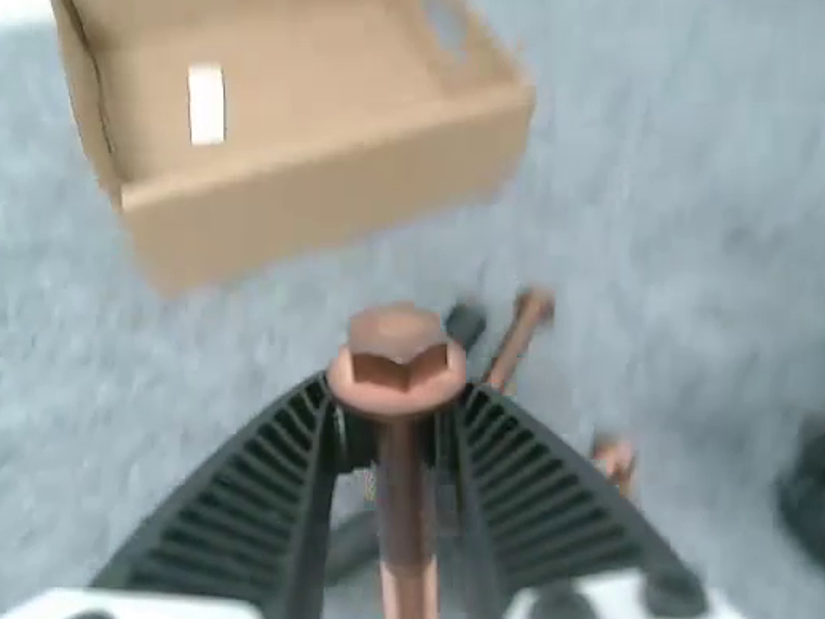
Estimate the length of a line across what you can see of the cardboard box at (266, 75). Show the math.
Physical size ≈ 19.8 cm
Edge pixels: (79, 128), (475, 17)
Size in the image = sqrt((475 - 79)^2 + (128 - 17)^2) = 411 px
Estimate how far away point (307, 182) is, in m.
0.309
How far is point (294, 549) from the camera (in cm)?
8.6
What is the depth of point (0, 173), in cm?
36.0
